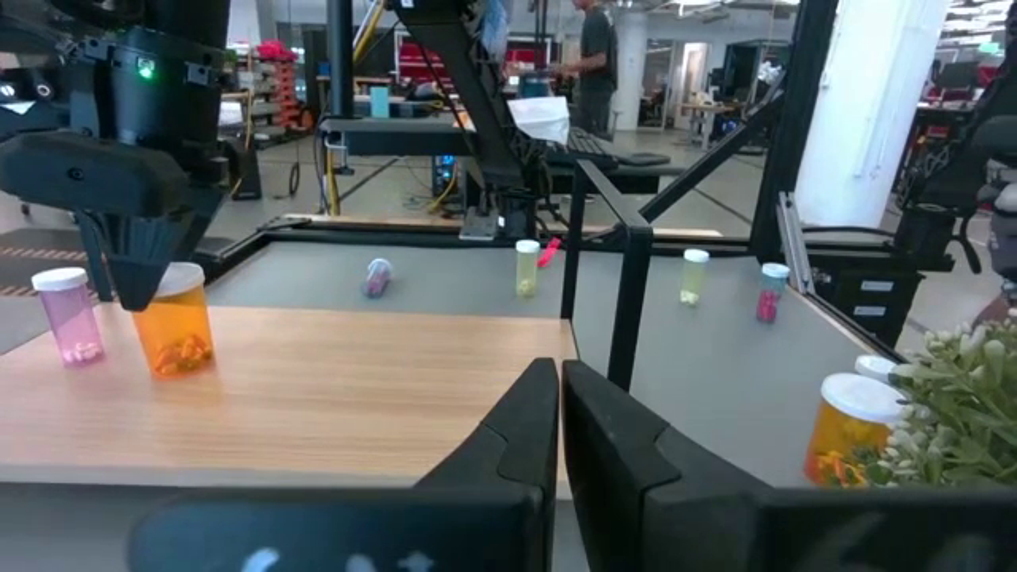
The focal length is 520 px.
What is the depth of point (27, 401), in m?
0.323
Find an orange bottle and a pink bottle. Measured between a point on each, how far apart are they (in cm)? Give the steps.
Orange bottle: pixel (175, 324), depth ≈ 34.2 cm
Pink bottle: pixel (72, 315), depth ≈ 34.6 cm
Gap across the image ≈ 7.4 cm
Depth gap = 34.6 - 34.2 = 0.4 cm
Distance = √(gap across the image² + depth gap²) = √(7.4² + 0.4²) = 7.4 cm
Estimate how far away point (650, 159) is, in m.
1.110
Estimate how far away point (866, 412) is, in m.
0.296
